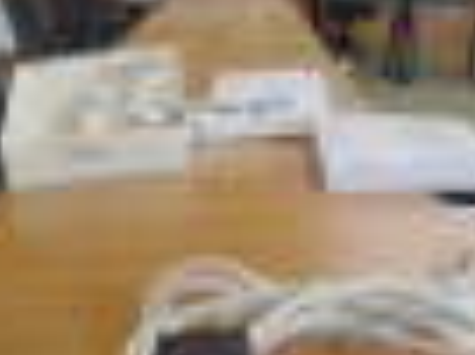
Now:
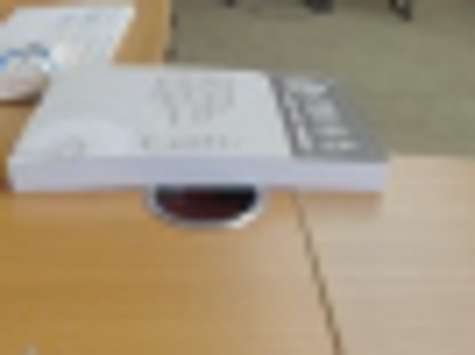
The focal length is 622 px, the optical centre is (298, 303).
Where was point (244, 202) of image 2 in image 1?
out of view
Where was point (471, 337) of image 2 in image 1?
out of view
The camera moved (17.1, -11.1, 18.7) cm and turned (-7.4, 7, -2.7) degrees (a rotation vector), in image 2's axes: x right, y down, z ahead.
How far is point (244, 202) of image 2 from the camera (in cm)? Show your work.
Same point in image 1: out of view, so can't triangulate
Estimated depth ~ 43.3 cm
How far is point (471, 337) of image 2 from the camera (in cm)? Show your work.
Same point in image 1: out of view, so can't triangulate
Estimated depth ~ 35.7 cm
